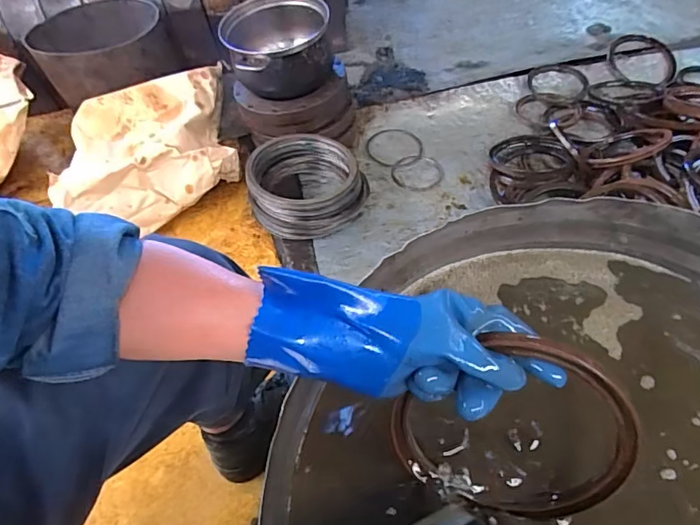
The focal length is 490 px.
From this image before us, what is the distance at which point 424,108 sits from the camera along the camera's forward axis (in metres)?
1.157

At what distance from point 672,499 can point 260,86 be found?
931 millimetres

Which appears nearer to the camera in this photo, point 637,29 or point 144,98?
point 144,98

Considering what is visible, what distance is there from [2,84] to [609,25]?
5.383 feet

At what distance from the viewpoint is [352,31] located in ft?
4.995

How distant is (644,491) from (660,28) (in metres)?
1.576

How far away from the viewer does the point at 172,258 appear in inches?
14.20

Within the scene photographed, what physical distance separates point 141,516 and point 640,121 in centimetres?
124.3

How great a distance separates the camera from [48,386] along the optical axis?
0.373 m

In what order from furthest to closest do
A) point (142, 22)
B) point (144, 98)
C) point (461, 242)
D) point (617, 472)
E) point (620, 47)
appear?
point (620, 47), point (142, 22), point (144, 98), point (461, 242), point (617, 472)

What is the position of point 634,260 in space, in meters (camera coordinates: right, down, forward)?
(0.341, -0.002, 0.564)

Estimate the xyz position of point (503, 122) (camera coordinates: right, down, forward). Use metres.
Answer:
(0.372, -0.339, 1.156)

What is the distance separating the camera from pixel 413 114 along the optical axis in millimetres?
1156

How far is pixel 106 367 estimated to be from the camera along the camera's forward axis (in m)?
0.372

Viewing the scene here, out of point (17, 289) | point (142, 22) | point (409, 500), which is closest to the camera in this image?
point (17, 289)

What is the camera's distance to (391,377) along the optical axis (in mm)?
350

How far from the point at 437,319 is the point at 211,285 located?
16.3 centimetres

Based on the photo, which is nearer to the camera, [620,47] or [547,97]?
[547,97]

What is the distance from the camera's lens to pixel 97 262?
31.9cm

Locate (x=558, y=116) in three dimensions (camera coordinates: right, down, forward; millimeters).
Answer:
(512, -357, 1162)

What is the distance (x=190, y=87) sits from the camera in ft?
3.509

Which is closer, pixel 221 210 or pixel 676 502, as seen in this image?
pixel 676 502

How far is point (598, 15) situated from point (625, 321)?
4.636 feet
